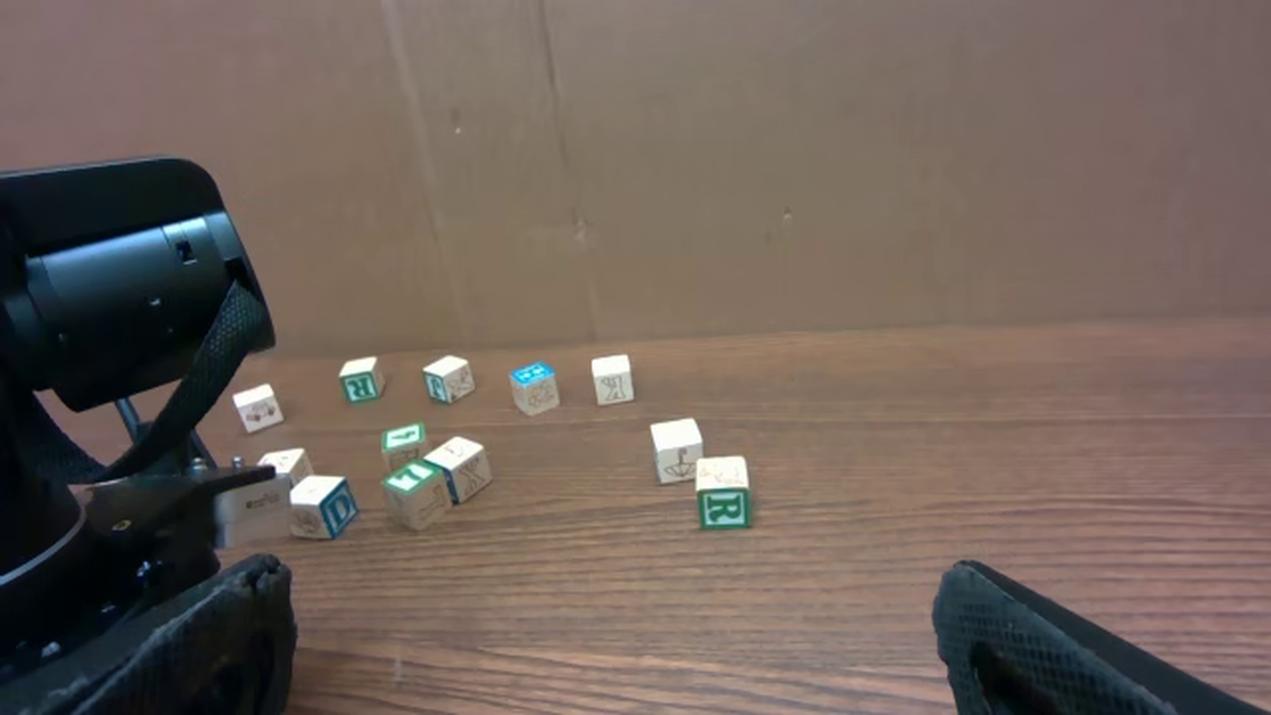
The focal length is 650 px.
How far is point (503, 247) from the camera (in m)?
0.640
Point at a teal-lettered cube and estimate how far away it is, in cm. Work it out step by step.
Position in the image: (721, 469)
Edges: (720, 457), (726, 526)
Apparent size = sqrt((726 - 720)^2 + (526 - 457)^2) = 69 px
Physical size: about 4.0 cm
Distance from the camera = focal length * physical size / apparent size = 650 * 4.0 / 69 = 37.7 cm
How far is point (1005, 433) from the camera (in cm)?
42.7
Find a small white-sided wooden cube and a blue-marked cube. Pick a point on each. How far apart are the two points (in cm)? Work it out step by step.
Small white-sided wooden cube: at (678, 437), depth: about 41.9 cm
Blue-marked cube: at (324, 507), depth: about 41.2 cm
Difference in the image plane: about 23.2 cm
Depth difference = 41.9 - 41.2 = 0.7 cm
Straight-line distance = sqrt(difference in the image plane^2 + depth difference^2) = sqrt(23.2^2 + 0.7^2) = 23.2 cm
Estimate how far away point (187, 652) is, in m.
0.070
